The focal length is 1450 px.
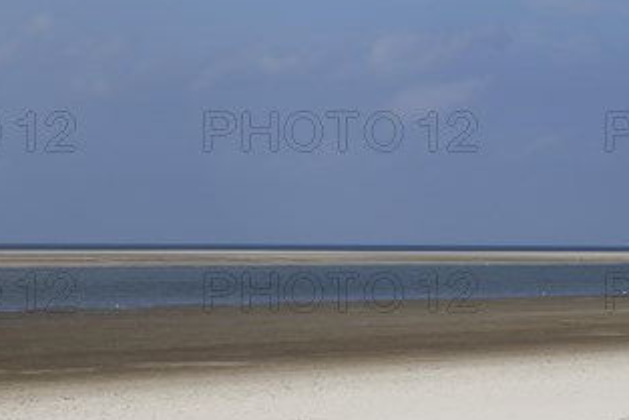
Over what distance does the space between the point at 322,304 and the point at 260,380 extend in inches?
1309

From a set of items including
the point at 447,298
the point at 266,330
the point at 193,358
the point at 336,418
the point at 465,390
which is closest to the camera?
the point at 336,418

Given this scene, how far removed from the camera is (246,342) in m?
41.2

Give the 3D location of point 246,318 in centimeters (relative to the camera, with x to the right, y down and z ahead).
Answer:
(-245, 391, 5271)

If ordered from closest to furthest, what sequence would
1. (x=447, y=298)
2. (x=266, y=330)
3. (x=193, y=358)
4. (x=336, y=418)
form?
(x=336, y=418) → (x=193, y=358) → (x=266, y=330) → (x=447, y=298)

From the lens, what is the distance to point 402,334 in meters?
44.8

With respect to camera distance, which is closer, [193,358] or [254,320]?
[193,358]

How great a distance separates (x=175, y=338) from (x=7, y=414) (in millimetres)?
18245

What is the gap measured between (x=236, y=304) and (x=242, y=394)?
3607 cm

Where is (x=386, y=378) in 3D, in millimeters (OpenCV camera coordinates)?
(1513, 3528, 30383)

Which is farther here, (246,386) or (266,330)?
(266,330)

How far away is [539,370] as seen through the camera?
104 feet

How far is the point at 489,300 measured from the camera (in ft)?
231

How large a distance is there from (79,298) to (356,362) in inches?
1528

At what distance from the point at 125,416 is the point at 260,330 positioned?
2204cm

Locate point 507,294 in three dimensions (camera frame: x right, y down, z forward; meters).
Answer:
(10.38, 4.55, 77.86)

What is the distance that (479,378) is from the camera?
3002 cm

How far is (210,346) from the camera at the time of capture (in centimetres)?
3986

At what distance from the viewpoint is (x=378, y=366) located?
110ft

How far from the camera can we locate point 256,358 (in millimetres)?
35864

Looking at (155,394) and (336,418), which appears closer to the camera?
(336,418)

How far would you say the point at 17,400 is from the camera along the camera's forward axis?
27177 mm

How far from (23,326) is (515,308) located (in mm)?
22379
